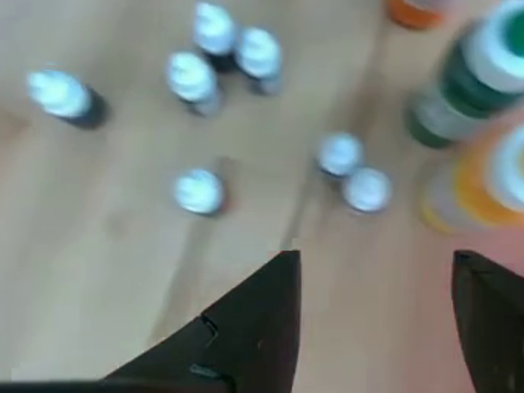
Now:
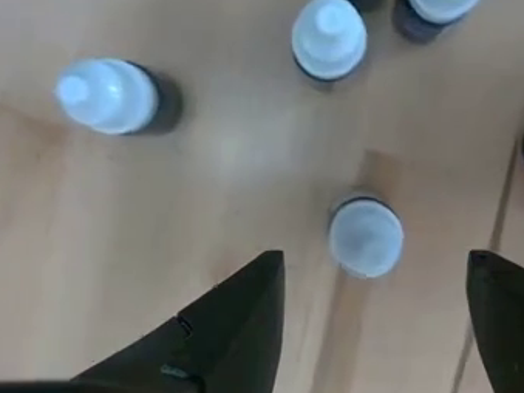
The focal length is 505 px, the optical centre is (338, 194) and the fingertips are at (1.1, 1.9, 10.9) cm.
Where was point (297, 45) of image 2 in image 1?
[170, 78]
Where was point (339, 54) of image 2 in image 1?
[189, 83]
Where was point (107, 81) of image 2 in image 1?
[59, 79]
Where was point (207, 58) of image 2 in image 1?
[127, 87]
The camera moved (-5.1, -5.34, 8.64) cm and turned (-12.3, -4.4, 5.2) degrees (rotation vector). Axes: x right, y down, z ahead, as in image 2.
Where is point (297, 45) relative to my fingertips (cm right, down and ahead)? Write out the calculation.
Match in image 1: (170, 78)
Lens distortion: small
Without the rotation = (170, 78) rotated by (12.3, 4.4, -5.2) degrees = (186, -24)
Shift in x = 186 - 297 = -111 px
Pixels from centre = 186 - 338 = -152 px
Depth = (focal length · move right - pixels from centre · move ahead) / shift = (505 · (-5.1) - (-152) · 8.64) / (-111) = (-2575.5 - (-1313.28)) / (-111) = -1262.22 / (-111) = 11.4 cm
Right of the camera = (x - centre x) · depth / focal length = (297 - 338) · 11.4 / 505 = -0.9 cm
Down from the camera = (y - centre y) · depth / focal length = (45 - 194) · 11.4 / 505 = -3.4 cm
Offset = (right, down, depth) - fingertips = (-0.9, -3.4, 11.4) - (1.1, 1.9, 10.9) = (-2.0, -5.3, 0.5) cm
Between the fingers? no
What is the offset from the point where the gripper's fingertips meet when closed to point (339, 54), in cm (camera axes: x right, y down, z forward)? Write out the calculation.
Match in image 1: (189, 83)
Lens distortion: small
Without the rotation = (189, 83) rotated by (12.3, 4.4, -5.2) degrees = (207, -21)
Shift in x = 207 - 339 = -132 px
Pixels from centre = 207 - 338 = -131 px
Depth = (focal length · move right - pixels from centre · move ahead) / shift = (505 · (-5.1) - (-131) · 8.64) / (-132) = (-2575.5 - (-1131.84)) / (-132) = -1443.66 / (-132) = 10.9 cm
Right of the camera = (x - centre x) · depth / focal length = (339 - 338) · 10.9 / 505 = 0.0 cm
Down from the camera = (y - centre y) · depth / focal length = (54 - 194) · 10.9 / 505 = -3.0 cm
Offset = (right, down, depth) - fingertips = (0.0, -3.0, 10.9) - (1.1, 1.9, 10.9) = (-1.1, -4.9, 0.0) cm
Between the fingers? no
